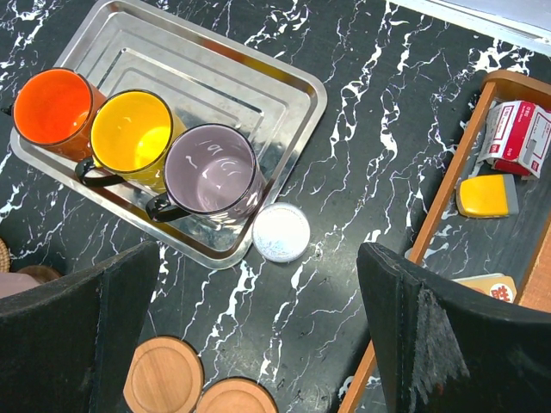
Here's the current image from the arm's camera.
Measured along the approach axis, the fingertips are short of the red-orange cup by 0.257 metres.
For the fingertips to be even with the red-and-white packet, the arm must advance 0.179 metres.
Relative to the gripper, the rectangular steel tray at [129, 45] is on the left.
